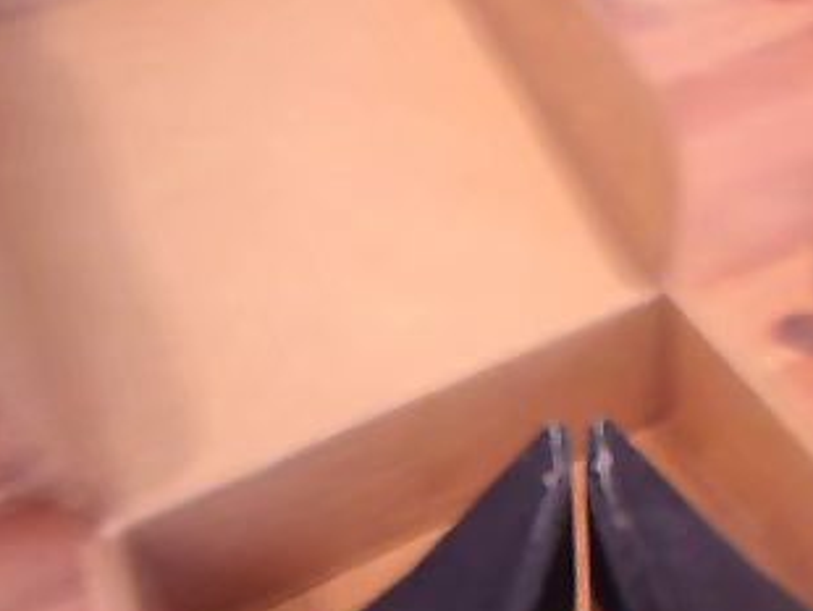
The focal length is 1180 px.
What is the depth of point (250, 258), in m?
0.383
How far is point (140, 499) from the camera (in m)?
0.342
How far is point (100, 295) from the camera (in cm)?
37.3
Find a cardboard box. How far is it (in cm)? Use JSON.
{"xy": [295, 182], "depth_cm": 39.8}
